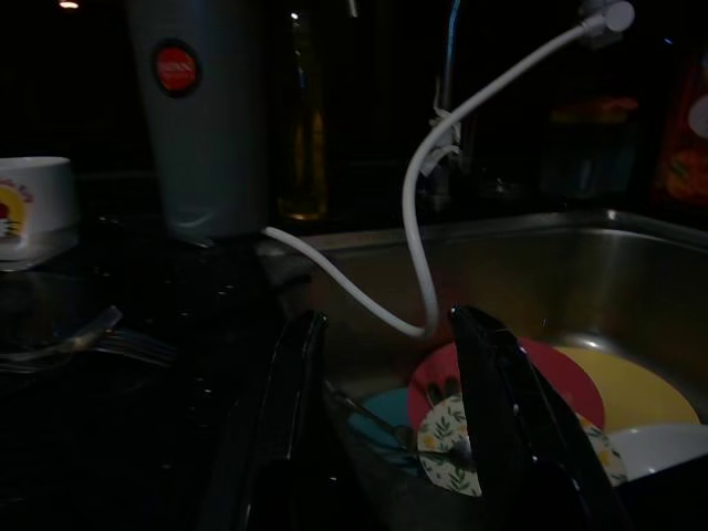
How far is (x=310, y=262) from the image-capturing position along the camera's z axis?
1.640ft

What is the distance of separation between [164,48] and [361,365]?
1.306 feet

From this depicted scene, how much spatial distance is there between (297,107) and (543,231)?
363 millimetres

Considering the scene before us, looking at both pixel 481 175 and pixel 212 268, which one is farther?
pixel 481 175

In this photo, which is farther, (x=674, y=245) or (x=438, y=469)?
(x=674, y=245)

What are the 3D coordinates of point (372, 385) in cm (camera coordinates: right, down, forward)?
(2.6, 15.5, 56.9)

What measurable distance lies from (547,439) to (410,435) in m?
0.432

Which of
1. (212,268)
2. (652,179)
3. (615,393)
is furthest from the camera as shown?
(652,179)

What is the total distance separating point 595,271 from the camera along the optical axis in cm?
62.3

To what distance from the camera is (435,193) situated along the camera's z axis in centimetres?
61.2

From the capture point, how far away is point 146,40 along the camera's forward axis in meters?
0.401

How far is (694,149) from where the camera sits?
23.25 inches

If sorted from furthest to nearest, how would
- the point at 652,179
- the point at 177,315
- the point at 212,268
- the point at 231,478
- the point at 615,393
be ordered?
the point at 652,179, the point at 615,393, the point at 212,268, the point at 177,315, the point at 231,478

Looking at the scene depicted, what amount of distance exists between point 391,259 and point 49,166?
35.4 cm

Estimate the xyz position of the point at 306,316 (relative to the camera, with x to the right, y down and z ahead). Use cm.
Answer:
(-1.0, 1.3, 10.5)

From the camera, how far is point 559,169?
666 millimetres

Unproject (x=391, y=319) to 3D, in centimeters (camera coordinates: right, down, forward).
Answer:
(4.1, 5.9, 47.0)

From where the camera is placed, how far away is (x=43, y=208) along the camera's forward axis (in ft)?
1.295

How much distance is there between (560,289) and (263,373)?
2.074ft

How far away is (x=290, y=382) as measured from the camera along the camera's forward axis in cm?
8.0

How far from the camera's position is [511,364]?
8.4 cm

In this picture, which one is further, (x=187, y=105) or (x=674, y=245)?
(x=674, y=245)

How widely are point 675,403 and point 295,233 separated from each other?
497mm
